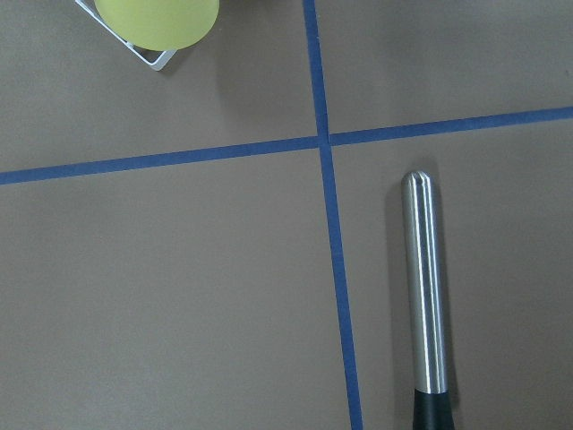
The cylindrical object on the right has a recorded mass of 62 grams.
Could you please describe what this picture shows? The picture shows a grey surface divided by crossing blue lines, with a shiny metallic rod with a dark end at the right and part of a rounded yellow-green object at the upper left.
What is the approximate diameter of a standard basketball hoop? About 46 centimetres (18 inches)
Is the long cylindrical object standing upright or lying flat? Lying flat
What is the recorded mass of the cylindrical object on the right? Its recorded mass is 62 grams.
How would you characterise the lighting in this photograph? Rather dim, with soft shadows
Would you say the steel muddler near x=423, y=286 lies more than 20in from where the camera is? No
